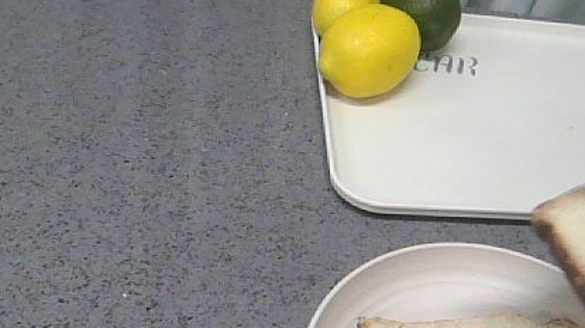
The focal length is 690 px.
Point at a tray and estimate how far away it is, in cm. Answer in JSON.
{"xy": [527, 110], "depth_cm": 56.2}
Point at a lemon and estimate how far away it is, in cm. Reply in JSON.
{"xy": [371, 47], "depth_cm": 49.4}
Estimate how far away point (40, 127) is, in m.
0.46
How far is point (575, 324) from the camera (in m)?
0.38
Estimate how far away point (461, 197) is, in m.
0.47
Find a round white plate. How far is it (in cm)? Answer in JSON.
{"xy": [433, 280], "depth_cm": 40.1}
